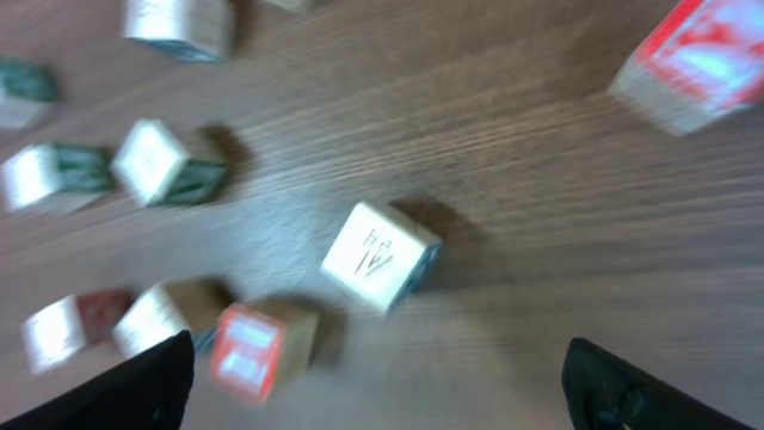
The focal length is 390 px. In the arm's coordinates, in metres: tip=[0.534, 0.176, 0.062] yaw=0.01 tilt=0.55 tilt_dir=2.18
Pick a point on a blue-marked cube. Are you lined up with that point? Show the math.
Blue-marked cube: pixel (381, 253)
Where the gripper would land: (434, 301)
Offset right in the image ≈ -0.013 m
Offset up in the image ≈ 0.022 m
Image right, in the arm's axes = (cos(yaw), sin(yaw)) = (cos(0.01), sin(0.01)) = (1.000, 0.010)
Image up, in the arm's axes = (-sin(yaw), cos(yaw)) = (-0.010, 1.000)
Move = offset right × image right + offset up × image up = -0.013 × (1.000, 0.010) + 0.022 × (-0.010, 1.000) = (-0.013, 0.022) m
Target = tip + move = (0.534, 0.176) + (-0.013, 0.022) = (0.521, 0.198) m
Distance to move = √((-0.013)² + 0.022²) = 0.026 m
Lined up (within 0.02 m)? 0.026 ≥ 0.02, so no
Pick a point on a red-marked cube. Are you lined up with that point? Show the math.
Red-marked cube: pixel (258, 346)
Where the gripper would land: (434, 301)
Offset right in the image ≈ -0.065 m
Offset up in the image ≈ -0.017 m
Image right, in the arm's axes = (cos(yaw), sin(yaw)) = (cos(0.01), sin(0.01)) = (1.000, 0.010)
Image up, in the arm's axes = (-sin(yaw), cos(yaw)) = (-0.010, 1.000)
Move = offset right × image right + offset up × image up = -0.065 × (1.000, 0.010) + (-0.017) × (-0.010, 1.000) = (-0.065, -0.018) m
Target = tip + move = (0.534, 0.176) + (-0.065, -0.018) = (0.469, 0.158) m
Distance to move = √((-0.065)² + (-0.018)²) = 0.067 m
Lined up (within 0.02 m)? 0.067 ≥ 0.02, so no
